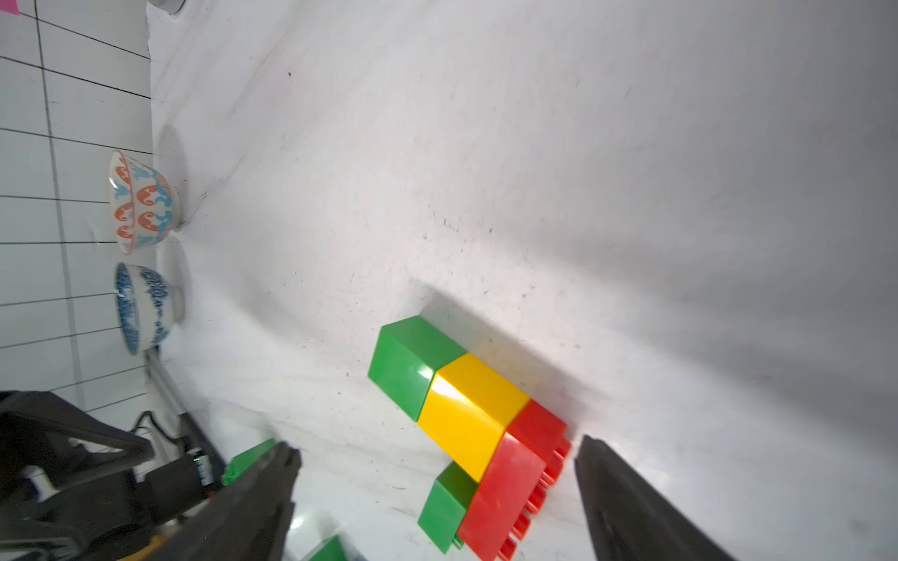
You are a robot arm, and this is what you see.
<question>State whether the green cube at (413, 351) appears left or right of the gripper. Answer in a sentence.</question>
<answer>Relative to my fingers, the green cube at (413, 351) is on my left.</answer>
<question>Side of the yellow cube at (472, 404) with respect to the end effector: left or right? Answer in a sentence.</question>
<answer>To reach the yellow cube at (472, 404), the hand has to go right.</answer>
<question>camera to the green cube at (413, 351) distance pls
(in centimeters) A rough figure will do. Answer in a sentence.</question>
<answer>From the viewpoint of this photo, the green cube at (413, 351) is 15 cm away.</answer>
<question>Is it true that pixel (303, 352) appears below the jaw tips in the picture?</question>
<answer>No.</answer>
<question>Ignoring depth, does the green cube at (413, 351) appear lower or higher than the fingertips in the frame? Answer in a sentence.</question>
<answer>In the frame, the green cube at (413, 351) appears higher than the fingertips.</answer>
